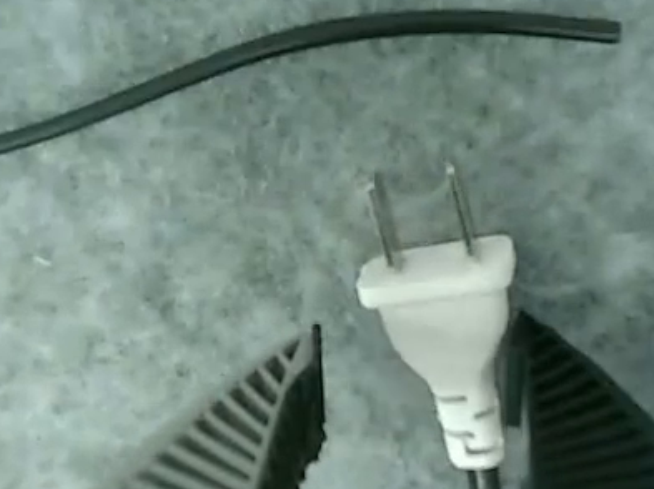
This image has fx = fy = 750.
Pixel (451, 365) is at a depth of 12.3 cm.
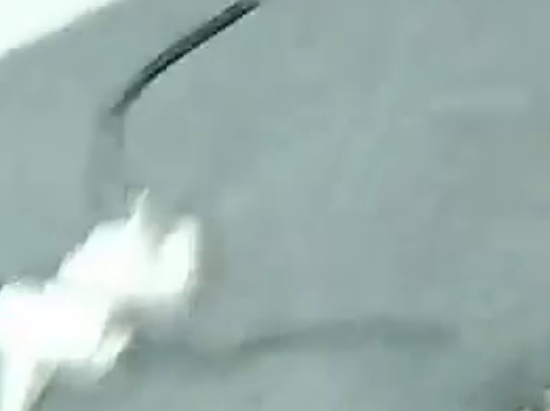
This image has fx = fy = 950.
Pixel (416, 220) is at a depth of 41.7 cm.
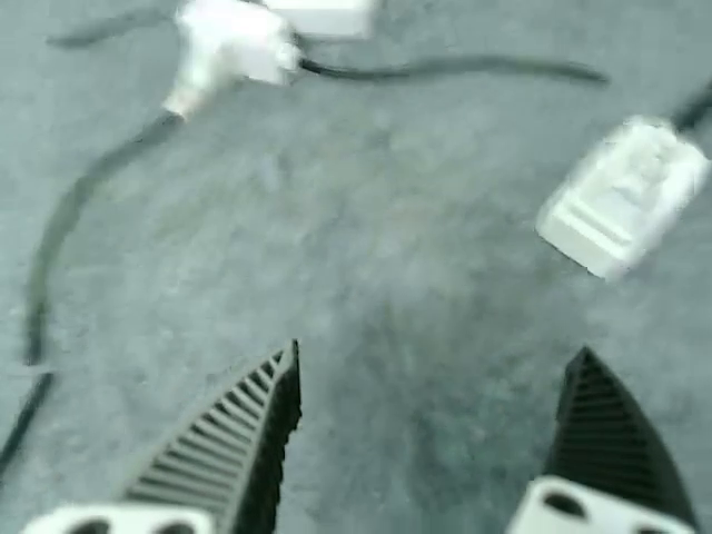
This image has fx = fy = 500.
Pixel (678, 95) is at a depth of 18.6 cm.
